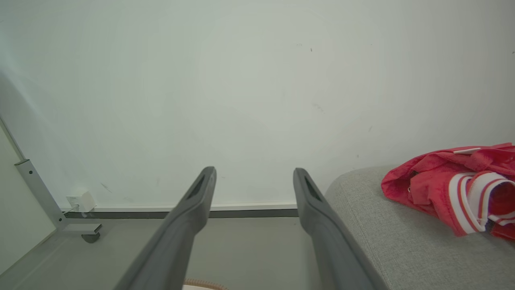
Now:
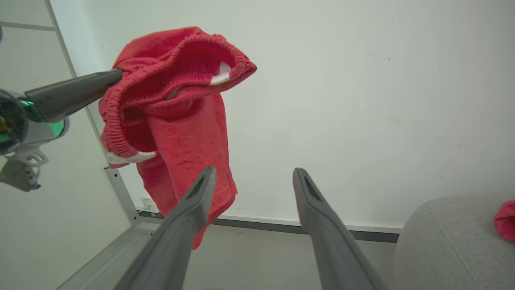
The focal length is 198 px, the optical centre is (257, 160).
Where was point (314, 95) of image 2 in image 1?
[247, 82]
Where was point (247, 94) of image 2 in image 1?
[180, 78]
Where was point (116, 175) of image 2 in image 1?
[31, 171]
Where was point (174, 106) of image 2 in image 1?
moved
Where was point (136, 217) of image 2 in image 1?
[61, 219]
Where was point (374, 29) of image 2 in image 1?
[297, 21]
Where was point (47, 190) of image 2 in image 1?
out of view
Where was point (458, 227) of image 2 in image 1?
[357, 193]
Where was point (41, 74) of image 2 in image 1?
out of view
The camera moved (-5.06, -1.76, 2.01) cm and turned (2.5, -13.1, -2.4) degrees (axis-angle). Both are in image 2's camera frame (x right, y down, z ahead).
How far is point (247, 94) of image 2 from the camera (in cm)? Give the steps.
In image 1: (180, 78)
Lens distortion: small
With the camera's turn undone = (180, 78) rotated by (-2.5, 13.1, 2.4) degrees = (232, 90)
Shift in x = 232 - 247 = -15 px
Pixels from centre = 232 - 257 = -25 px
Depth = (focal length * move right - pixels from centre * move ahead) / shift = (198 * (-5.06) - (-25) * 2.01) / (-15) = (-1001.88 - (-50.25)) / (-15) = -951.63 / (-15) = 63.4 cm
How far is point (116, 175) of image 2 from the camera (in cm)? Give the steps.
In image 1: (31, 171)
Lens distortion: too large to triangulate
Depth ~ 83.8 cm
